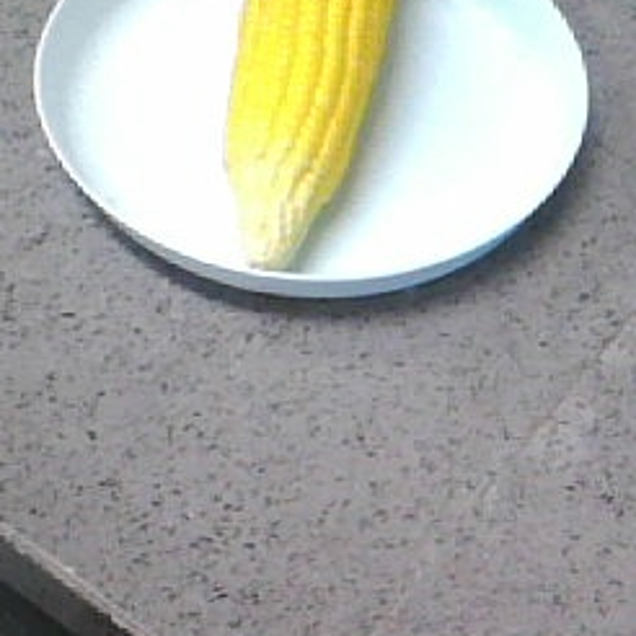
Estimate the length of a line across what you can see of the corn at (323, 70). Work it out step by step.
Actual size ≈ 4.3 cm
Endpoints: (240, 54), (374, 81)
Apparent size = √((374 - 240)² + (81 - 54)²) = 137 px
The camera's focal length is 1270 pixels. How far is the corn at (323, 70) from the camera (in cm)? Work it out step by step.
Distance = focal length · actual size / apparent size = 1270 · 4.3 / 137 = 39.9 cm
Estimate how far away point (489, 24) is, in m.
0.464
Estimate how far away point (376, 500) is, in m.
0.365
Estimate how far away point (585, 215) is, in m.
0.429
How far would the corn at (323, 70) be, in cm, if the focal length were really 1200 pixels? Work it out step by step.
Distance = focal length · actual size / apparent size = 1200 · 4.3 / 137 = 37.7 cm
